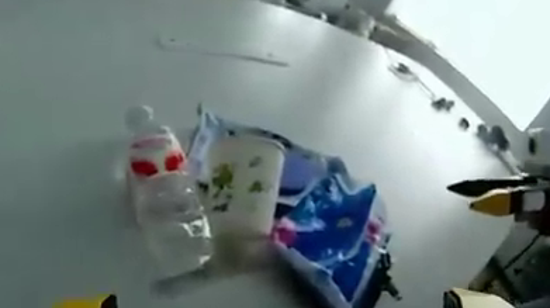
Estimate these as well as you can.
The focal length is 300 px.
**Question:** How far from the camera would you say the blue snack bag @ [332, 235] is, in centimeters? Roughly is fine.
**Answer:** 27

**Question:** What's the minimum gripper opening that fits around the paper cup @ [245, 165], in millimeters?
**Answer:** 60

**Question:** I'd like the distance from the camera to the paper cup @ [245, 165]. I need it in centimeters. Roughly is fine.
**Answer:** 25

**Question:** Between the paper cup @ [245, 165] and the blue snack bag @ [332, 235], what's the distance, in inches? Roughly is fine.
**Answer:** 4

